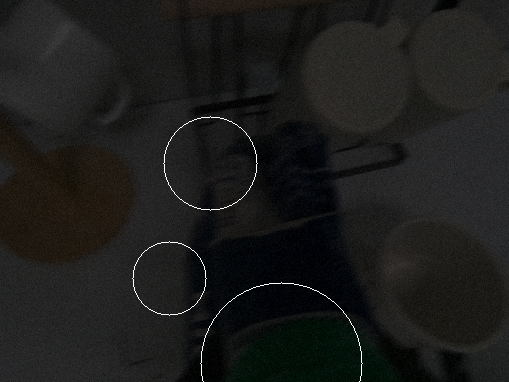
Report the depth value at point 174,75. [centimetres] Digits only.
34.1
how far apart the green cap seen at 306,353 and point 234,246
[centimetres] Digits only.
2.1
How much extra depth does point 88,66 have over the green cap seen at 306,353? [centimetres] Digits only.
16.0
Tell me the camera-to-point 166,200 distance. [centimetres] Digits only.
32.9
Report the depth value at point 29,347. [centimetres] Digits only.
25.9
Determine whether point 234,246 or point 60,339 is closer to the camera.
point 234,246
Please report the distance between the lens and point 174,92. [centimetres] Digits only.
37.0
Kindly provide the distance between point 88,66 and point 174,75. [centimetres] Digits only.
14.1
